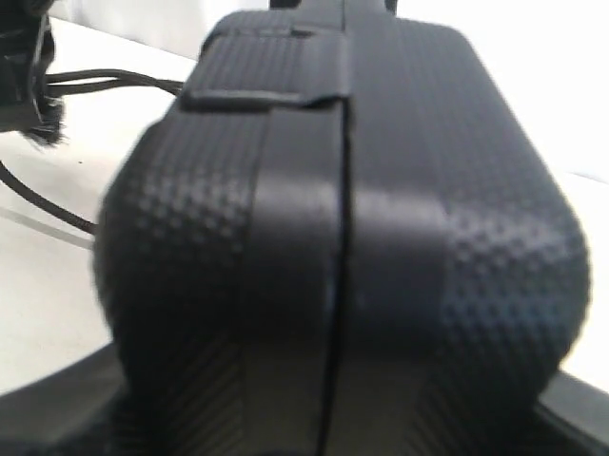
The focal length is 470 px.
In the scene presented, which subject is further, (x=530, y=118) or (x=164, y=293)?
(x=530, y=118)

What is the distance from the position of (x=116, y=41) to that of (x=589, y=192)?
0.589 metres

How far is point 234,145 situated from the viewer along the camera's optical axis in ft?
0.176

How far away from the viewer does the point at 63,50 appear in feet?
1.776

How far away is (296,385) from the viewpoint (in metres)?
0.056

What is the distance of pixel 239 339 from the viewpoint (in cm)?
5.3

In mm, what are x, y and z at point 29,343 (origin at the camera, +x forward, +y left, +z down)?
(262, 152, 74)

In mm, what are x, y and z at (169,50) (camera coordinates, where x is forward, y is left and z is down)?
(591, 167, -200)

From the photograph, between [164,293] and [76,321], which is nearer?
[164,293]

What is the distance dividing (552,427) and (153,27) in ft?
2.016

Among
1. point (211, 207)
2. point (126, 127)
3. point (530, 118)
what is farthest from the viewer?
point (530, 118)

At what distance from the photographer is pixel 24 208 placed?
0.340m

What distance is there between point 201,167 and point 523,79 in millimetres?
535

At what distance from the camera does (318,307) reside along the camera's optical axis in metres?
0.051

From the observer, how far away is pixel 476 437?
0.055 m

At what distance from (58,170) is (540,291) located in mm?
400

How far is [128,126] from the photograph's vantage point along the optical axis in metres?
0.448

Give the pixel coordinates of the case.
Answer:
[333,190]
